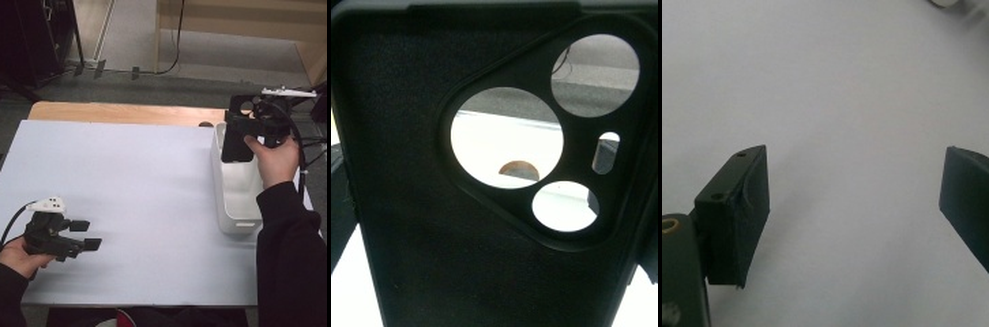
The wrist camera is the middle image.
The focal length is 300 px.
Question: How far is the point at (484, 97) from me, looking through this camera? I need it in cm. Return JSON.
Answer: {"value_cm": 148}

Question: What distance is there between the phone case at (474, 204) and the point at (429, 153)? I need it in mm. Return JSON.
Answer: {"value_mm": 18}

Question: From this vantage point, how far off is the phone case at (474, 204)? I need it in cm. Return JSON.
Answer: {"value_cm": 8}

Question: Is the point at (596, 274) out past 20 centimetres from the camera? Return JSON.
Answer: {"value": false}

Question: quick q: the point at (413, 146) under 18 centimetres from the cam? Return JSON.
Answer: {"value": true}

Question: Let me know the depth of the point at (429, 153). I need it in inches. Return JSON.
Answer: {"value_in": 3}

